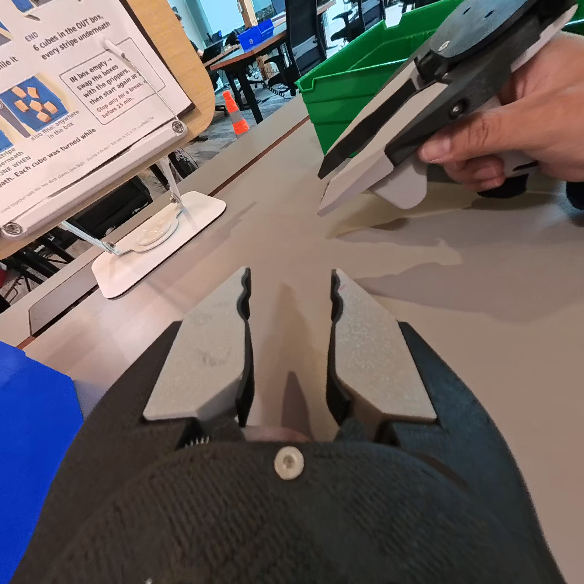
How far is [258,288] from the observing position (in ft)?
0.843

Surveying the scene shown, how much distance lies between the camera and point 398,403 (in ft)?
0.214

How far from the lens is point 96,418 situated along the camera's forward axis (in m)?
0.061

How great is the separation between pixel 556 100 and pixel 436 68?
0.071m

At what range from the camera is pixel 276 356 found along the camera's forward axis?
20.1 centimetres

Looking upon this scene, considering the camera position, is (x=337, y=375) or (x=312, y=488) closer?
(x=312, y=488)

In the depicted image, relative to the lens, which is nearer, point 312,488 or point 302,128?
point 312,488

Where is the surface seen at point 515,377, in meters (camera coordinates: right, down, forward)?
(0.127, 0.049, 0.140)

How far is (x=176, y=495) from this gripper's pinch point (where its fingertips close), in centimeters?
12.1

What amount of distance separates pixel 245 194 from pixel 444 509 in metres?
0.427

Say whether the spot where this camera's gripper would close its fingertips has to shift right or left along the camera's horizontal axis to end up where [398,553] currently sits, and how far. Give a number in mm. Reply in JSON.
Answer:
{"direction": "right", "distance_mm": 17}

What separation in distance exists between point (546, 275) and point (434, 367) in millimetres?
165

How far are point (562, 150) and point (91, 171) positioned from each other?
383 millimetres

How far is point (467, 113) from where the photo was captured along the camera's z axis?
126mm

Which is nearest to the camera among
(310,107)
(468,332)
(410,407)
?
(410,407)

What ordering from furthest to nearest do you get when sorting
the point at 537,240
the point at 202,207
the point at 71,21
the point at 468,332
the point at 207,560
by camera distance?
the point at 202,207 → the point at 71,21 → the point at 537,240 → the point at 468,332 → the point at 207,560

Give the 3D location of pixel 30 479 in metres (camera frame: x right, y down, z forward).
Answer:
(-0.149, 0.107, 0.140)

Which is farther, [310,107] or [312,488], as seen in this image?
[310,107]

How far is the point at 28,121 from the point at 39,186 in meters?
0.058

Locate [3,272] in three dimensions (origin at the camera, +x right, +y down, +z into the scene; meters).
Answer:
(-3.375, -0.233, 2.863)

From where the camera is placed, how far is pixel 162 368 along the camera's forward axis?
7.4 centimetres

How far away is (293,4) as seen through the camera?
2081 mm

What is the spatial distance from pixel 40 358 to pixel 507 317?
49.0cm

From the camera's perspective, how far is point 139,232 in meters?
0.445

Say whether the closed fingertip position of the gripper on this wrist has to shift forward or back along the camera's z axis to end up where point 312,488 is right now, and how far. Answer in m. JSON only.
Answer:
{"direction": "back", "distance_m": 0.106}

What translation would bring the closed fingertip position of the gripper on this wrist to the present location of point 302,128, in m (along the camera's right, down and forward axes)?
(0.021, -0.323, 0.353)

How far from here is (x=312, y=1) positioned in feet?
7.275
